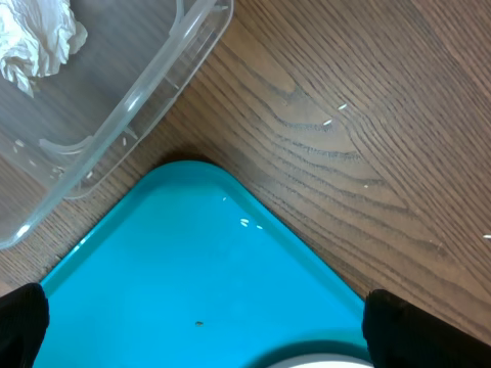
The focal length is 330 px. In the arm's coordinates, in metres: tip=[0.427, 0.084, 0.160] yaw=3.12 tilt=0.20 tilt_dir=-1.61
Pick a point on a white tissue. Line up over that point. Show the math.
White tissue: pixel (27, 34)
Spot straight below the gripper: (205, 176)
Gap right in the picture ≈ -0.103 m
Gap up in the picture ≈ 0.092 m
Picture right, in the arm's axes = (cos(yaw), sin(yaw)) = (cos(3.12), sin(3.12)) = (-1.000, 0.022)
Picture up, in the arm's axes = (-sin(yaw), cos(yaw)) = (-0.022, -1.000)
Move = gap right × picture right + gap up × picture up = -0.103 × (-1.000, 0.022) + 0.092 × (-0.022, -1.000) = (0.101, -0.094) m
Goal = tip + move = (0.427, 0.084) + (0.101, -0.094) = (0.528, -0.010) m
Distance to move = √(0.101² + (-0.094)²) = 0.138 m
Lined up to begin with (within 0.02 m)? 0.138 ≥ 0.02, so no
